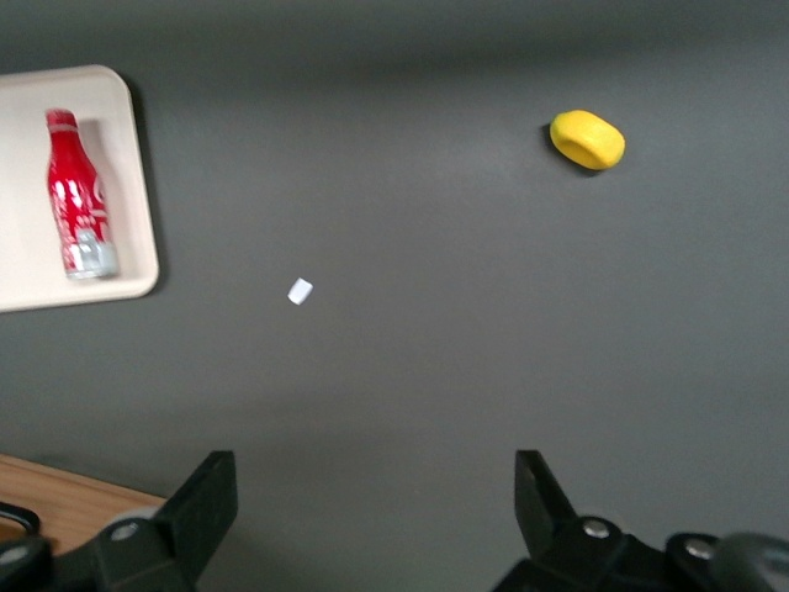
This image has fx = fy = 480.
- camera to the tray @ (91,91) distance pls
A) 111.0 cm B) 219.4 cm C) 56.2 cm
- C
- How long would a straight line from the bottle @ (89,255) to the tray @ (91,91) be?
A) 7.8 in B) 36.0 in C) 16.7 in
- A
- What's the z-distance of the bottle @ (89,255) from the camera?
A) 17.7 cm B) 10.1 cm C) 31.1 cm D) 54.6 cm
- D
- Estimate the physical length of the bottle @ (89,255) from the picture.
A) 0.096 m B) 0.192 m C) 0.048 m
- B
